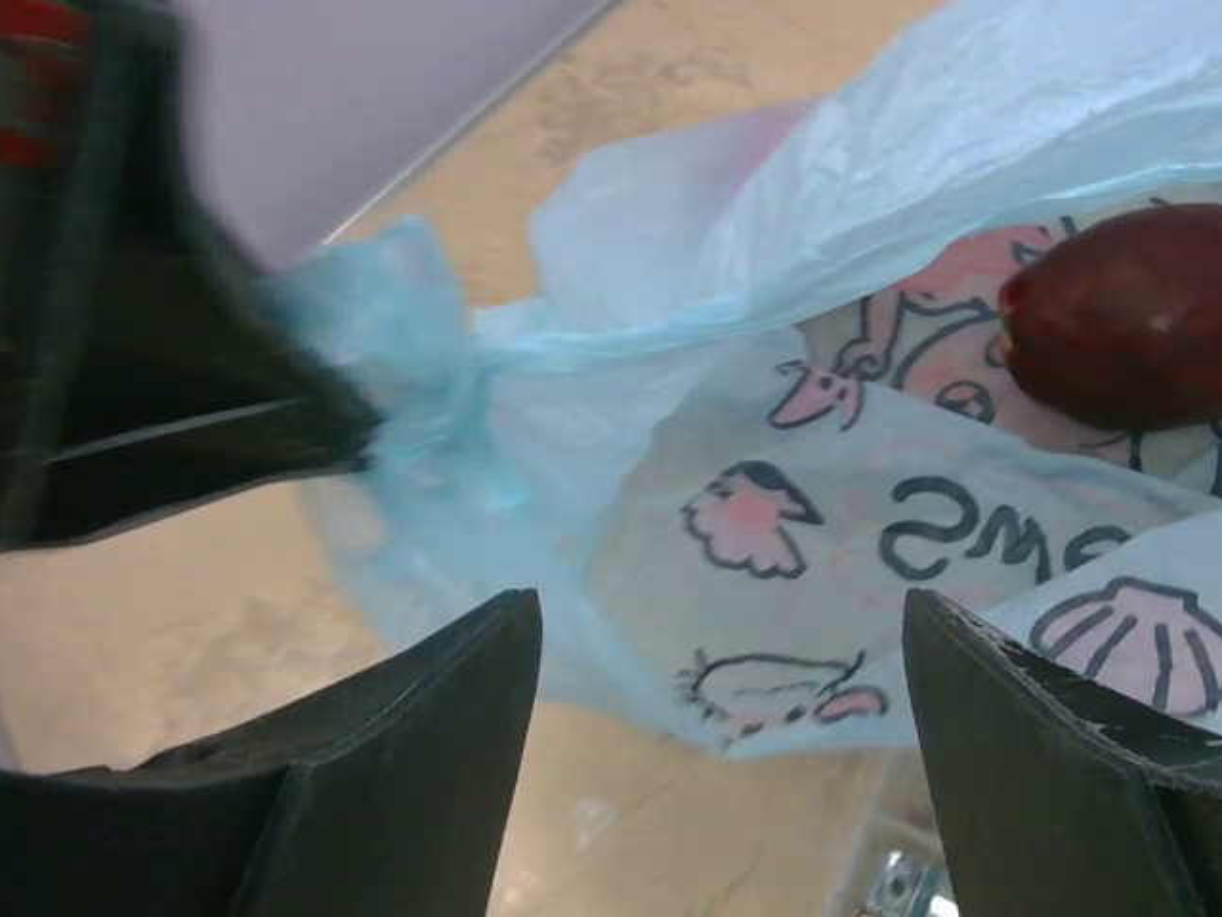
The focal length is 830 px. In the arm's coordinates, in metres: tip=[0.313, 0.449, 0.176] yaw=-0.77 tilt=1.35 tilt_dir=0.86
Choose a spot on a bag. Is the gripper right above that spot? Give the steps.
Bag: pixel (688, 447)
Going straight down, the gripper lands at: (798, 722)
Error right in the image ≈ -0.041 m
Error up in the image ≈ 0.107 m
Image right, in the arm's axes = (cos(yaw), sin(yaw)) = (cos(-0.77), sin(-0.77)) = (0.718, -0.696)
Image up, in the arm's axes = (-sin(yaw), cos(yaw)) = (0.696, 0.718)
Move = error right * image right + error up * image up = -0.041 * (0.718, -0.696) + 0.107 * (0.696, 0.718) = (0.045, 0.105) m
New position = tip + move = (0.313, 0.449) + (0.045, 0.105) = (0.358, 0.554) m
Length of the move = sqrt(0.045^2 + 0.105^2) = 0.114 m
Lined up (within 0.02 m)? 0.114 >= 0.02, so no
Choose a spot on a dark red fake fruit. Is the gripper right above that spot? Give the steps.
Dark red fake fruit: pixel (1144, 306)
Going straight down, the gripper lands at: (798, 722)
Error right in the image ≈ 0.114 m
Error up in the image ≈ 0.122 m
Image right, in the arm's axes = (cos(yaw), sin(yaw)) = (cos(-0.77), sin(-0.77)) = (0.718, -0.696)
Image up, in the arm's axes = (-sin(yaw), cos(yaw)) = (0.696, 0.718)
Move = error right * image right + error up * image up = 0.114 * (0.718, -0.696) + 0.122 * (0.696, 0.718) = (0.167, 0.008) m
New position = tip + move = (0.313, 0.449) + (0.167, 0.008) = (0.480, 0.457) m
Length of the move = sqrt(0.167^2 + 0.008^2) = 0.167 m
Lined up (within 0.02 m)? 0.167 >= 0.02, so no
